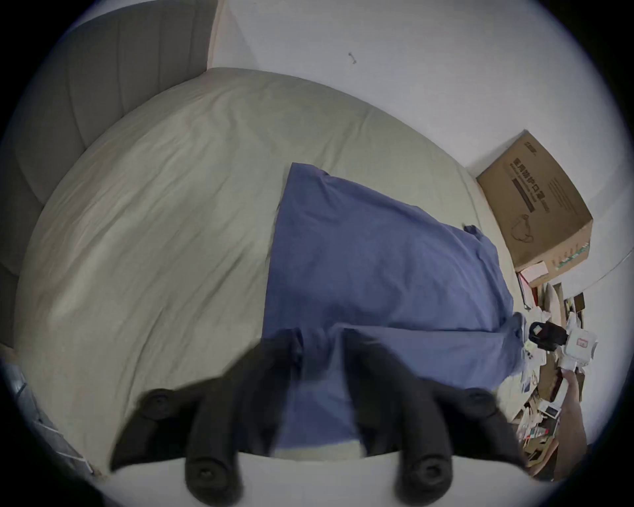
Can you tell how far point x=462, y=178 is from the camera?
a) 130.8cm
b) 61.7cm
b
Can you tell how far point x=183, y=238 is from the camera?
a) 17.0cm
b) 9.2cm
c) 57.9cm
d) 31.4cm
a
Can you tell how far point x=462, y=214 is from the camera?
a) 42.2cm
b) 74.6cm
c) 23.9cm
a
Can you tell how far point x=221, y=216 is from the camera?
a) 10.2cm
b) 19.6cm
b
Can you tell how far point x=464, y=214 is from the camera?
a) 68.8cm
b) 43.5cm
b
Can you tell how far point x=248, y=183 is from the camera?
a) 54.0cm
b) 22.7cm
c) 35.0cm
b
